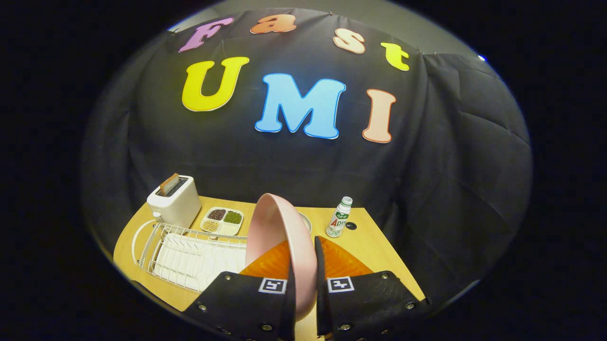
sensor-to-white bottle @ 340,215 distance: 49.9 centimetres
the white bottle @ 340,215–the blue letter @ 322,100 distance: 51.6 centimetres
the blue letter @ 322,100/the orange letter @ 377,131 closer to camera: the blue letter
